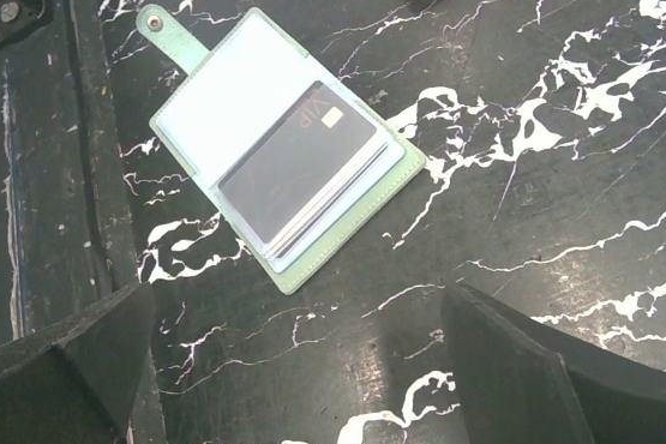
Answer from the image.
To move the light blue card at pixel <220, 90> toward the middle of the image, do I slide it left or right?
right

Imagine arms parked at each side of the frame. Which arm, right or left, would need to stretch less to reach the light blue card at pixel <220, 90>?
left

A caption banner slides in from one edge of the photo. From which edge, top or bottom, must it come to cover the light blue card at pixel <220, 90> before the black card at pixel <298, 162>?
top

